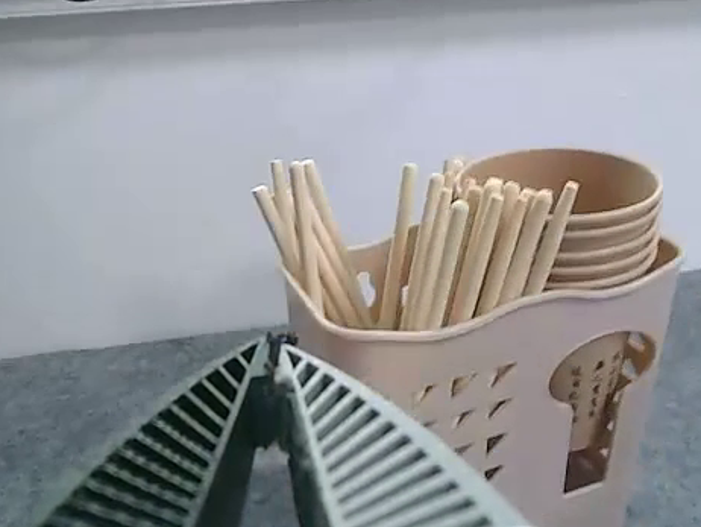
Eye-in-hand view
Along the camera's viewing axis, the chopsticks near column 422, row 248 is 0.236 m out.
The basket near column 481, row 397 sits 0.246 m from the camera.
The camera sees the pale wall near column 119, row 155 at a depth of 0.450 m.
